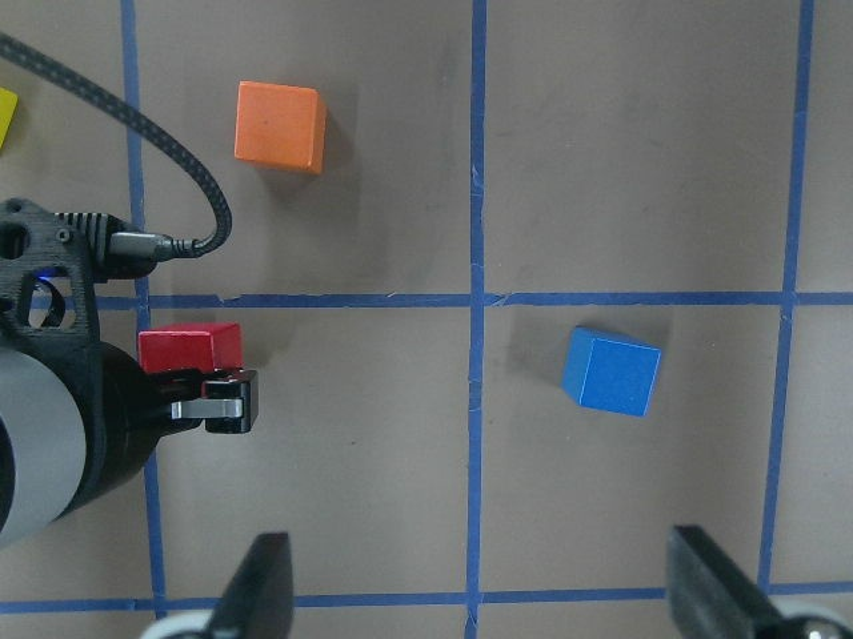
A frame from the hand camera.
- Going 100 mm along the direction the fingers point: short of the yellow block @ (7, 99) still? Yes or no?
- yes
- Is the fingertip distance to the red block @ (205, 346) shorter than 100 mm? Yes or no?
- no
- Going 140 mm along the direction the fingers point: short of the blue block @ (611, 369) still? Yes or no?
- yes
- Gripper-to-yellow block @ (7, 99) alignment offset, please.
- 299 mm to the left, 178 mm up
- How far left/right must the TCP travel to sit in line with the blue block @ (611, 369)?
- 111 mm to the right
